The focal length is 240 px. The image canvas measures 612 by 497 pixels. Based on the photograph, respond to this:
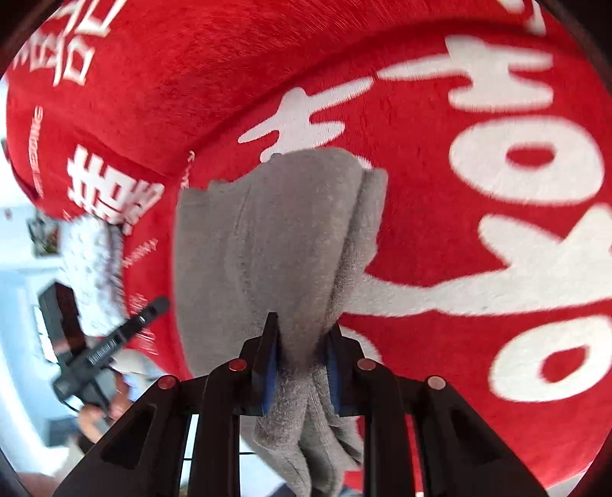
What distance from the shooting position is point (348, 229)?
119mm

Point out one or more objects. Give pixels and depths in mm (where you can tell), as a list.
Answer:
- red blanket (459, 152): 130 mm
- grey cloth (267, 237): 135 mm
- white speckled cloth (91, 260)

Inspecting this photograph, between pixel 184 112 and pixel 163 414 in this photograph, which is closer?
pixel 163 414

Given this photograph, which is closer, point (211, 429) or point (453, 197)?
point (211, 429)

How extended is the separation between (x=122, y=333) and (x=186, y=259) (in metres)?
0.10

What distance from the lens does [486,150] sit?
116 millimetres

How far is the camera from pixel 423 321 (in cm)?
14.4

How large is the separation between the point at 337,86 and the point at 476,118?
0.14 m

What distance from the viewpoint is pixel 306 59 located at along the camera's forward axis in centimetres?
17.3

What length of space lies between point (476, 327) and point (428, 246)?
0.220 ft

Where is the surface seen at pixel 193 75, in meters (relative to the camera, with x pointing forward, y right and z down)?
(0.169, -0.114, -0.193)

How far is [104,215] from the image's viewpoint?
0.55 metres

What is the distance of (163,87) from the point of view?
177 mm

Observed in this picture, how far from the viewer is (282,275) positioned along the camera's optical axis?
0.12m

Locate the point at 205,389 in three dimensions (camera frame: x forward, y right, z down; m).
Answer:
(0.063, -0.031, 0.042)

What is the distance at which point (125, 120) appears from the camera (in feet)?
0.72

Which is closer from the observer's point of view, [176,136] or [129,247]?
[176,136]

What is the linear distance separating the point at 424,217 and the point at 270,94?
0.766ft
